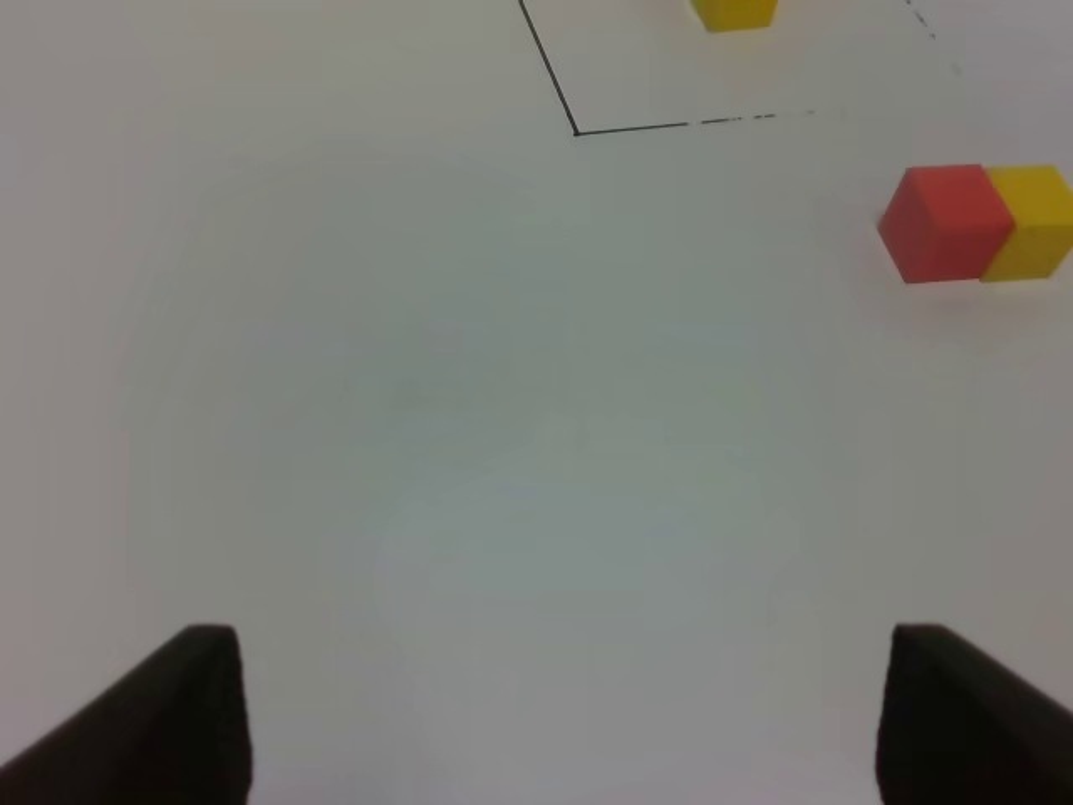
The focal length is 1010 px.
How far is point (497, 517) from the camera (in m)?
0.383
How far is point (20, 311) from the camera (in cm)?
42.5
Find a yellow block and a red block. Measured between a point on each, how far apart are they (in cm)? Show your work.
Yellow block: pixel (1036, 197), depth ≈ 45.9 cm
Red block: pixel (948, 222), depth ≈ 45.3 cm
Difference in the image plane ≈ 4.4 cm
Depth difference = 45.9 − 45.3 = 0.6 cm
Total distance = √(difference in the image plane² + depth difference²) = √(4.4² + 0.6²) = 4.4 cm
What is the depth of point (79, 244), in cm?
45.1
